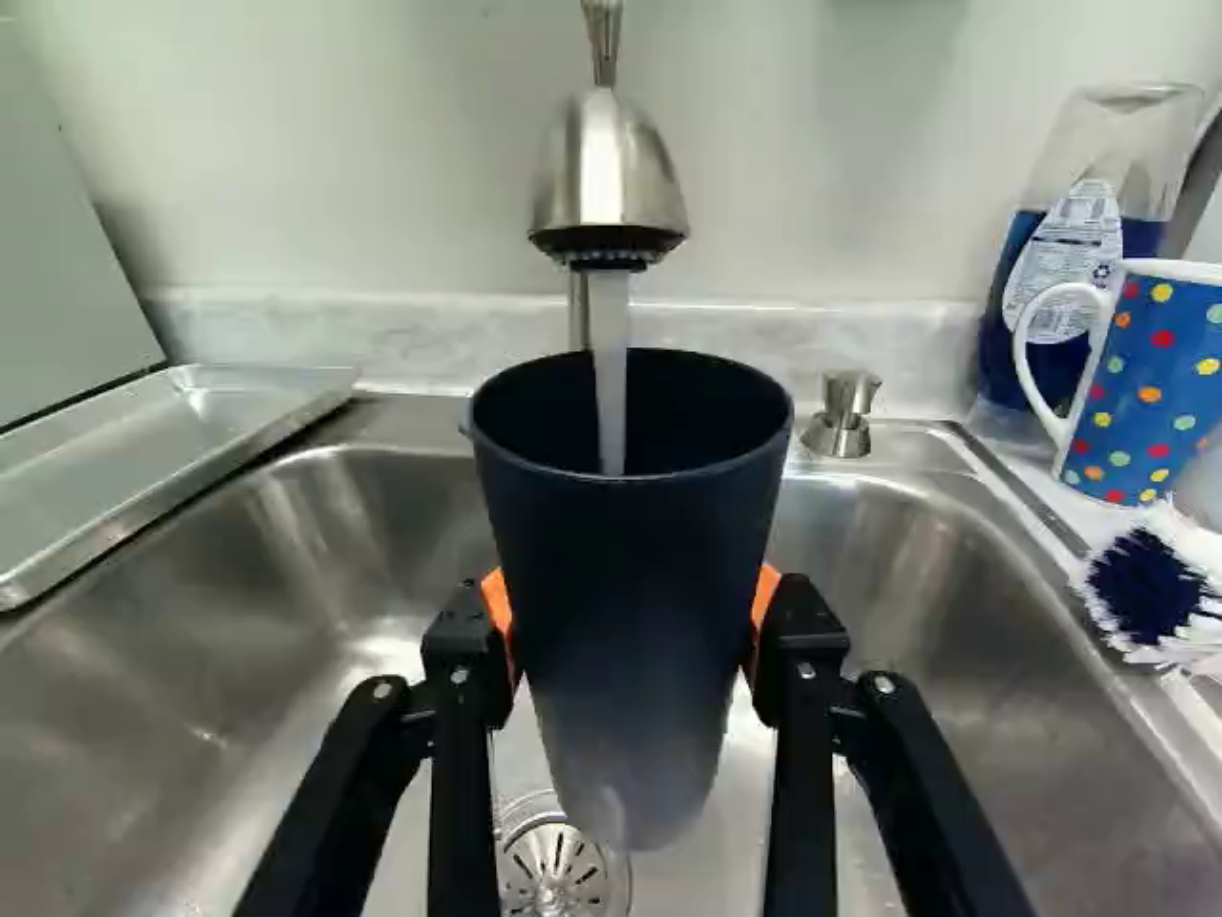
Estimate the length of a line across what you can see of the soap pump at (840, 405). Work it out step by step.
Actual span ~ 6.8 cm
Opposite edges: (832, 457), (847, 369)
Apparent span = sqrt((847 - 832)**2 + (457 - 369)**2) = 89 px
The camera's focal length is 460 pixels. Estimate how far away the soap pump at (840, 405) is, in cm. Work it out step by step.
Distance = focal length * actual span / apparent span = 460 * 6.8 / 89 = 35.1 cm
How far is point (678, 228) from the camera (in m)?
0.132
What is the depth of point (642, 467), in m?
0.164
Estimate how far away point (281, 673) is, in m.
0.369
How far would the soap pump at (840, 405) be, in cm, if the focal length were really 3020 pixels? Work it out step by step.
Distance = focal length * actual span / apparent span = 3020 * 6.8 / 89 = 230.7 cm
